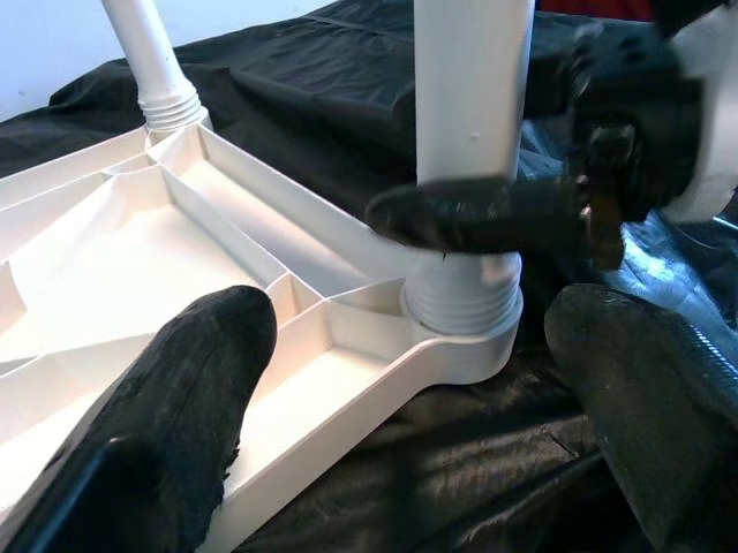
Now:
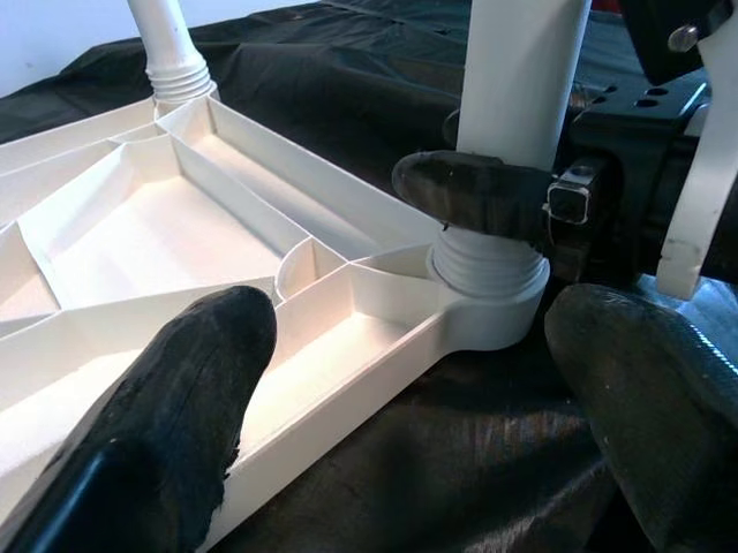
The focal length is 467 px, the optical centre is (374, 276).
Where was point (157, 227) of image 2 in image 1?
[147, 259]
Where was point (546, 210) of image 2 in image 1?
moved
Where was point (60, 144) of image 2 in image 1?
[53, 177]
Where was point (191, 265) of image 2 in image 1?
[179, 298]
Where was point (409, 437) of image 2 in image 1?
[388, 469]
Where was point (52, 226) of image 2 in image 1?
[44, 261]
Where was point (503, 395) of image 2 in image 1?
[479, 426]
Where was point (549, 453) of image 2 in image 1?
[523, 483]
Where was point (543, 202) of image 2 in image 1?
moved
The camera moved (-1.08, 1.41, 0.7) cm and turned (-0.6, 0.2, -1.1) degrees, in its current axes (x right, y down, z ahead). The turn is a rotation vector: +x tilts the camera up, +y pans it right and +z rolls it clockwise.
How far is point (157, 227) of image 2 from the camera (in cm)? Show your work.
Match in image 1: (147, 259)
Lens distortion: small
Corrected for the turn = (147, 259) rotated by (0.6, -0.2, 1.1) degrees = (145, 250)
Parallax in y = 250 - 227 = 23 px
Pixels from centre = 250 - 276 = -26 px
Depth = (focal length * move down - pixels from centre * move ahead) / parallax = (467 * 1.41 - (-26) * 0.7) / 23 = (658.47 - (-18.2)) / 23 = 676.67 / 23 = 29.4 cm
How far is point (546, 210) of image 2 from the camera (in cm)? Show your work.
Match in image 1: it moved, so can't triangulate
Depth ≈ 14.4 cm
